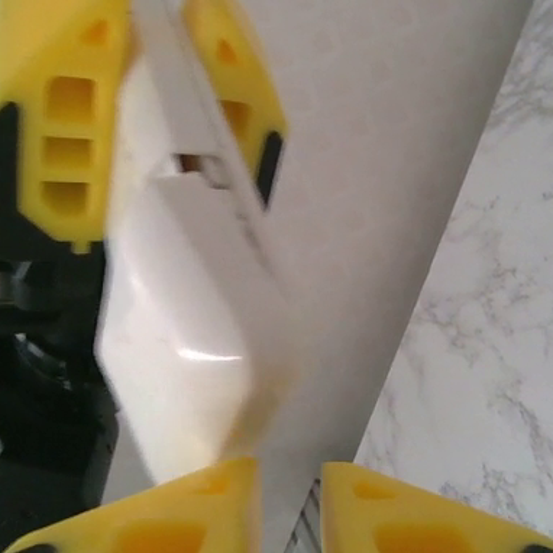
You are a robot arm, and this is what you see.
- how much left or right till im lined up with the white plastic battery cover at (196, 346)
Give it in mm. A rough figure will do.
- 14 mm to the left.
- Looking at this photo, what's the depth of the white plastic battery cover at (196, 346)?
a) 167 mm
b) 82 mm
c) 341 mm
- b)
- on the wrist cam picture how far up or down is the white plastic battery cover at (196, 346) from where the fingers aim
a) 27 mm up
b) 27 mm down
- a)
